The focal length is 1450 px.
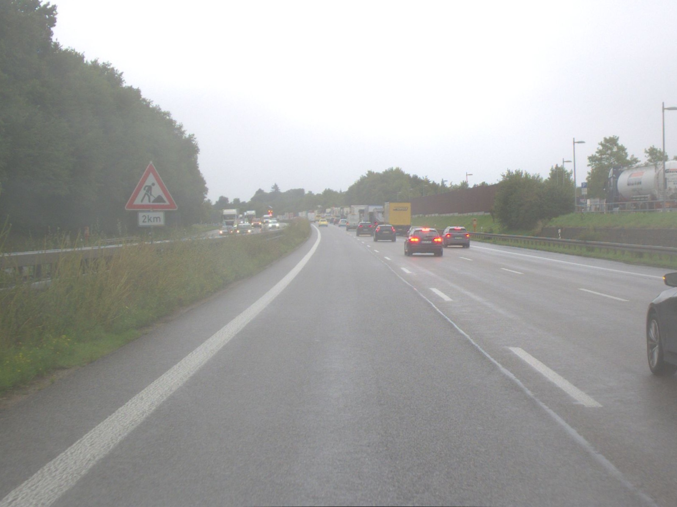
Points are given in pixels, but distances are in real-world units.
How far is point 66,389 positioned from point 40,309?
2903mm

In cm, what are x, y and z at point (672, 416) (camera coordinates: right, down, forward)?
(268, 130, 1159)

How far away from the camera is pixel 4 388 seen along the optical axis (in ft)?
42.8

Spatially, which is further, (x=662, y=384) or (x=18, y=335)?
(x=18, y=335)

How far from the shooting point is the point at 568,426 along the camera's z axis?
1110 centimetres

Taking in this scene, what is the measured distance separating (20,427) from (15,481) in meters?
2.45

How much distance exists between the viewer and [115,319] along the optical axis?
2005 centimetres

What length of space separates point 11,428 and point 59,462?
169cm

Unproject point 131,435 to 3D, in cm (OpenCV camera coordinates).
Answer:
(-150, 131, 1054)

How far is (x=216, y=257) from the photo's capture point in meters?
34.9

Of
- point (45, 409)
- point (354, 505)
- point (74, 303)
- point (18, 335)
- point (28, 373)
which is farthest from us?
point (74, 303)

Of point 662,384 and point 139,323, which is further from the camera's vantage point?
point 139,323

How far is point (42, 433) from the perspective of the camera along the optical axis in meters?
10.7

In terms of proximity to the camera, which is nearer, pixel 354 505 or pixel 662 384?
pixel 354 505

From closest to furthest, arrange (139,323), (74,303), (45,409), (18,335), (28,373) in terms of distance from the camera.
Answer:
(45,409) → (28,373) → (18,335) → (74,303) → (139,323)

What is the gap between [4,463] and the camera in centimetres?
932

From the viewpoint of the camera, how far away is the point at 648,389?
1362 cm

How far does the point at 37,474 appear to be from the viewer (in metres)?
9.02

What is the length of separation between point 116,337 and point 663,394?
8.30m

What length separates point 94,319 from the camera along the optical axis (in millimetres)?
19213

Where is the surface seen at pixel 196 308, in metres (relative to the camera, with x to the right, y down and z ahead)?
(-2.62, 1.02, 26.84)

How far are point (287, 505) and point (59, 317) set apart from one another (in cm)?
1000

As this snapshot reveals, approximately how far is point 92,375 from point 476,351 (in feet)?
17.1
